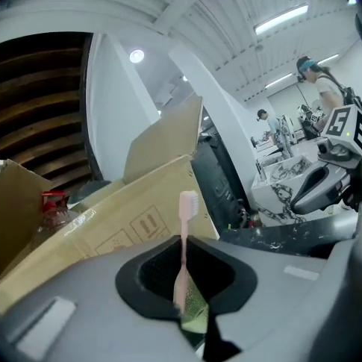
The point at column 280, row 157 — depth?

Around 102.1 centimeters.

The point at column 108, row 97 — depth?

Around 72.2 centimeters.

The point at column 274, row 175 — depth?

Around 82.5 centimeters.

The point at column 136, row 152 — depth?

Around 55.9 centimeters.

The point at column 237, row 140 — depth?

Around 103.3 centimeters.

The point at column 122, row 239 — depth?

Around 13.7 centimeters.

